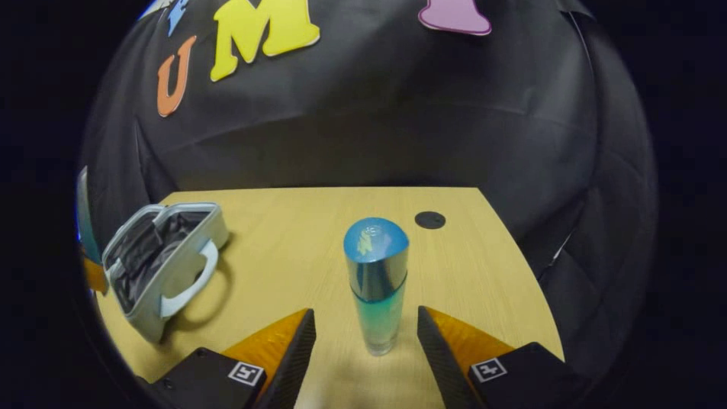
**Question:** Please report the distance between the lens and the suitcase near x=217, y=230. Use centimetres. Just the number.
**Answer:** 38.6

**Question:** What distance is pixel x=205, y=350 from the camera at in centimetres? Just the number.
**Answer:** 7.0

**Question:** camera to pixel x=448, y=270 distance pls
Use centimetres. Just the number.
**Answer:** 33.0

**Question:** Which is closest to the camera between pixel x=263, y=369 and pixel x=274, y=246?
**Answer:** pixel x=263, y=369

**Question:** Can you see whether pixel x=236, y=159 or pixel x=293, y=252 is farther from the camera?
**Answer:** pixel x=236, y=159

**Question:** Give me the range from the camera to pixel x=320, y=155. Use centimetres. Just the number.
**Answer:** 63.8

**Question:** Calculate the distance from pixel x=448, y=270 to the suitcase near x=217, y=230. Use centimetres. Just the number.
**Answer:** 38.9

